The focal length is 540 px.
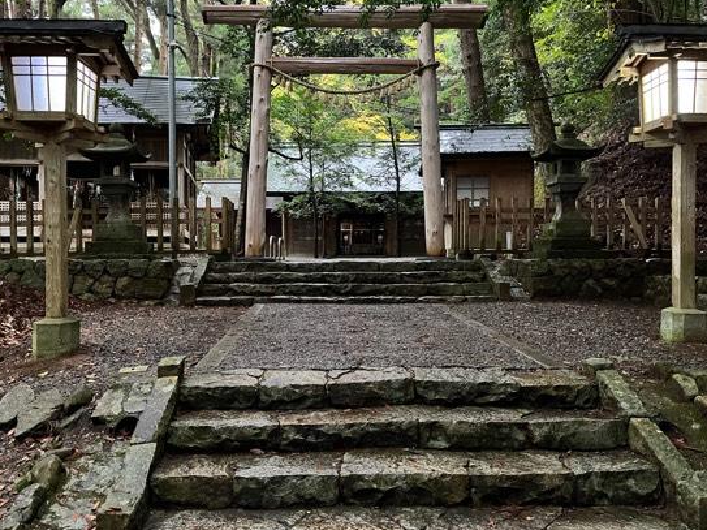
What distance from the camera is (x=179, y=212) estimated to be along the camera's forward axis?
9080 mm

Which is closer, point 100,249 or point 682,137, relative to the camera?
point 682,137

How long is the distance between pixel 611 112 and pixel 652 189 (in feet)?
9.93

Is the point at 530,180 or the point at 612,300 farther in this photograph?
the point at 530,180

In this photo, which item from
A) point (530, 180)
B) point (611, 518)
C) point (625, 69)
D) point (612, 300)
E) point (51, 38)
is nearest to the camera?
point (611, 518)

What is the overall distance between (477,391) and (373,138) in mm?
15898

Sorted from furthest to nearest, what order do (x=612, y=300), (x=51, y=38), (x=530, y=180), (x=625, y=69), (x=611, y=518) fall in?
(x=530, y=180)
(x=612, y=300)
(x=625, y=69)
(x=51, y=38)
(x=611, y=518)

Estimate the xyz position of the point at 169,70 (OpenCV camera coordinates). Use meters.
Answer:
(-3.98, -4.20, 11.67)

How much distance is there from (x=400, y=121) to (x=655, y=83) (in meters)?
13.8

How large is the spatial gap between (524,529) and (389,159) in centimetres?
1741

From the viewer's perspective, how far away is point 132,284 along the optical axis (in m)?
7.93

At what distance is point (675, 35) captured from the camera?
4622mm

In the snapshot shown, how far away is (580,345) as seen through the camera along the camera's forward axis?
16.0ft

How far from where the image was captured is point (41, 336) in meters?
4.37

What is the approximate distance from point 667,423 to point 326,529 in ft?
7.05

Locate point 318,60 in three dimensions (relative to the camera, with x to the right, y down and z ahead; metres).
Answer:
(-0.66, -3.83, 10.15)

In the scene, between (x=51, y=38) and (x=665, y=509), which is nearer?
(x=665, y=509)

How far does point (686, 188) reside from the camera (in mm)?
4831

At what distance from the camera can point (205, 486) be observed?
2837 mm

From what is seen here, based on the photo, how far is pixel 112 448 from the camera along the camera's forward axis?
9.91 ft

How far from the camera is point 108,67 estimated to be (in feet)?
16.4

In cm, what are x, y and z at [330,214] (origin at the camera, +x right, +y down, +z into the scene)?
(-86, -186, 1984)

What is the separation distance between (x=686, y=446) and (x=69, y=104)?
499cm
